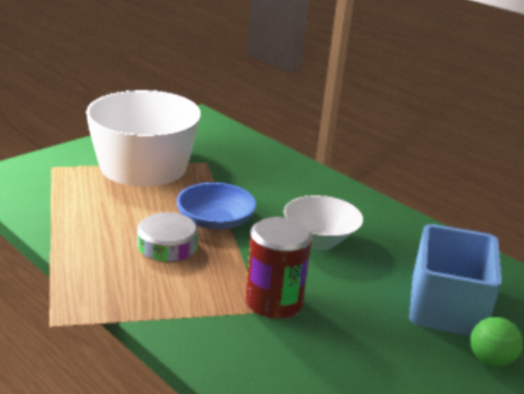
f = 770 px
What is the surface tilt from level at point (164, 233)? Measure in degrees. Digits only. 1
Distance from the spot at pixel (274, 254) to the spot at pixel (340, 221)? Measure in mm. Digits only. 254
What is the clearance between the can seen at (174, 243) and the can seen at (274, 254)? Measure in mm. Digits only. 108
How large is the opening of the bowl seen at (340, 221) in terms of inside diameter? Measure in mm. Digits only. 109
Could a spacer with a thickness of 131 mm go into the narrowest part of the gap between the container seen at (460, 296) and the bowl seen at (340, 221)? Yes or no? No.
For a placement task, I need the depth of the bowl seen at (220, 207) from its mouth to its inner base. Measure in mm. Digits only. 28
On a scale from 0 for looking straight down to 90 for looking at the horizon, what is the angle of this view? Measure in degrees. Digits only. 61
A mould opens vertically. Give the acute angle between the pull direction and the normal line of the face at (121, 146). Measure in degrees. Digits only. 81
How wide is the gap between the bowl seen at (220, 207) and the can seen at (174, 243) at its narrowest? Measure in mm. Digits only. 8
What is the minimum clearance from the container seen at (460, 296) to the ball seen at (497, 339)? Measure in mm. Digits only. 14
